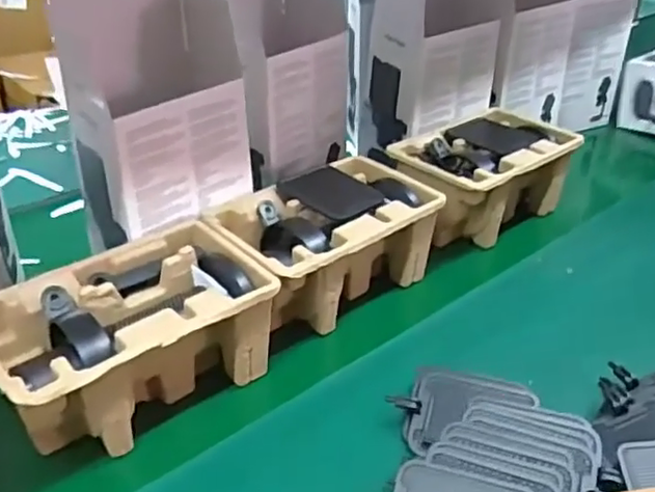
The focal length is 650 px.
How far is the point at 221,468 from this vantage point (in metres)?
0.56

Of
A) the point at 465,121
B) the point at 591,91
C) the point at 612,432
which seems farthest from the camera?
the point at 591,91

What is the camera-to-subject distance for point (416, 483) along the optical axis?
0.48 m

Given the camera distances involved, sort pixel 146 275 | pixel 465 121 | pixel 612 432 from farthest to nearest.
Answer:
pixel 465 121, pixel 146 275, pixel 612 432

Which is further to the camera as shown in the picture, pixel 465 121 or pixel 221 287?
pixel 465 121

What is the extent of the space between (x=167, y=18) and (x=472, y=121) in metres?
0.43

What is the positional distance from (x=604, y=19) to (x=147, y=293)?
854 millimetres

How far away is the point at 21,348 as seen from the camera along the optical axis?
0.55 metres

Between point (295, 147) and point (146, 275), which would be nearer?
point (146, 275)

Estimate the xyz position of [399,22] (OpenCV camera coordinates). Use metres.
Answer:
(0.090, -0.280, 0.810)

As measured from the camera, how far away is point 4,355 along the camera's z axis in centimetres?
53.9

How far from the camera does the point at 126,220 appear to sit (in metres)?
0.61

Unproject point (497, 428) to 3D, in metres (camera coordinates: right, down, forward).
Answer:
(0.136, 0.145, 0.517)

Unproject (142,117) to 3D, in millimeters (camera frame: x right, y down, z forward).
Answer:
(-163, -113, 572)

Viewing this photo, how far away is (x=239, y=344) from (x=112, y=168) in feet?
0.64

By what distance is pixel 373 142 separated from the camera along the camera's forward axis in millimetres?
927

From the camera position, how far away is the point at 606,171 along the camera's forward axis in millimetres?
1181

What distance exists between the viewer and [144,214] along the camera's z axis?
0.61 meters

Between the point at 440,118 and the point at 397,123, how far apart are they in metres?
0.06

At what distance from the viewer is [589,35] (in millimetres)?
1047

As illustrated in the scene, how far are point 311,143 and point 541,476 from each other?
0.48 metres

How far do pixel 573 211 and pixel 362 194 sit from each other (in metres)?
0.66

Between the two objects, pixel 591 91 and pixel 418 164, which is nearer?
pixel 418 164
